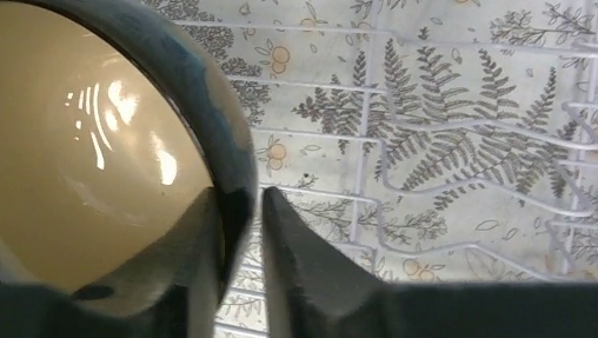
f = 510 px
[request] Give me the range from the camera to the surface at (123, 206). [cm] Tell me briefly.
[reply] About 18.4 cm from the camera.
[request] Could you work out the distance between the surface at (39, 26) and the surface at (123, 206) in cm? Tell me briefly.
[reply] 7.0 cm
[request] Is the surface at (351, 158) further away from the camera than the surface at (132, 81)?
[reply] yes
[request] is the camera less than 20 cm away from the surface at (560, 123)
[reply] no
